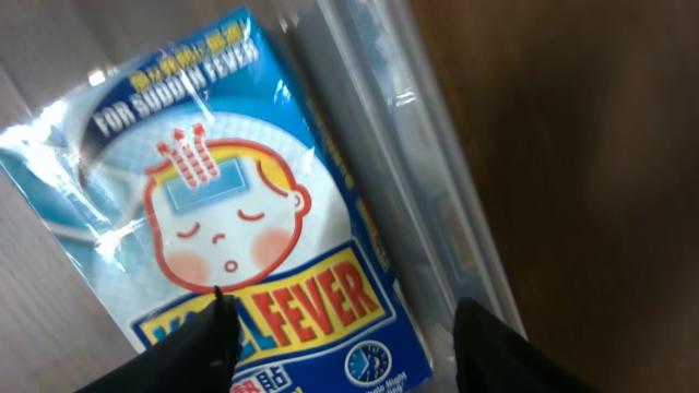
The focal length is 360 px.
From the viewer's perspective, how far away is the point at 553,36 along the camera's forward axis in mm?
178

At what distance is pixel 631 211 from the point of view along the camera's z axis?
20.7 cm

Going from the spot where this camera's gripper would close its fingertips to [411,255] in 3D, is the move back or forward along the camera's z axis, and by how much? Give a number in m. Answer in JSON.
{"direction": "forward", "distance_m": 0.093}

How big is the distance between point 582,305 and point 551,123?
0.374ft

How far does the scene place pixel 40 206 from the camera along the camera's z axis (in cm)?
11.9

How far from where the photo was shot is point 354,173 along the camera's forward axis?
0.572ft

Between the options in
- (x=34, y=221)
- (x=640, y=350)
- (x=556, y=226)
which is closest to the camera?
(x=34, y=221)

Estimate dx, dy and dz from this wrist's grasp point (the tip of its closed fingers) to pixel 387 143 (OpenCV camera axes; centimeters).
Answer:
(2.0, -6.0, 8.0)

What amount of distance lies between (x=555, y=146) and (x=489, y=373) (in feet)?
0.516

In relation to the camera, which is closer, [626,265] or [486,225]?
[486,225]

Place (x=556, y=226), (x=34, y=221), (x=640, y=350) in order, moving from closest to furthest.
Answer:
(x=34, y=221)
(x=556, y=226)
(x=640, y=350)

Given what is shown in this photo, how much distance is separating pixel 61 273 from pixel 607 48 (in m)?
0.293

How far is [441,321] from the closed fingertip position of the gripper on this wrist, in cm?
12.2

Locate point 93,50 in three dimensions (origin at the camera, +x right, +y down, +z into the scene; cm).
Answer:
(-10.6, -6.0, 14.7)

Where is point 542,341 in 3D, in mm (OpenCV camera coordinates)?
(119, 89, 214)

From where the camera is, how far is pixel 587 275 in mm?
210

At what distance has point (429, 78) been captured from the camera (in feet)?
0.566

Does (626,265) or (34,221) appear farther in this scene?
(626,265)

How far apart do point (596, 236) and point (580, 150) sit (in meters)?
0.054

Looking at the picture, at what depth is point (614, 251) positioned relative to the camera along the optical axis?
0.691 feet

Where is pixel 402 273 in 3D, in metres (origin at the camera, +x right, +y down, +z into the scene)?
(0.030, 0.042, 0.188)

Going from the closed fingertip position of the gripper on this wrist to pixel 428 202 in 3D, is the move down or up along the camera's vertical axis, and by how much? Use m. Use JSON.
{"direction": "up", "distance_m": 0.031}

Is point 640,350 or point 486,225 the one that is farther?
point 640,350

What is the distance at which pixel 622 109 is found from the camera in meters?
0.193

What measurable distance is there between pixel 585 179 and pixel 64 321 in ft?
0.914

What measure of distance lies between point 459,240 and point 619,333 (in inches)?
5.29

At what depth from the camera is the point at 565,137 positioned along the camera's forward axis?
0.623 feet
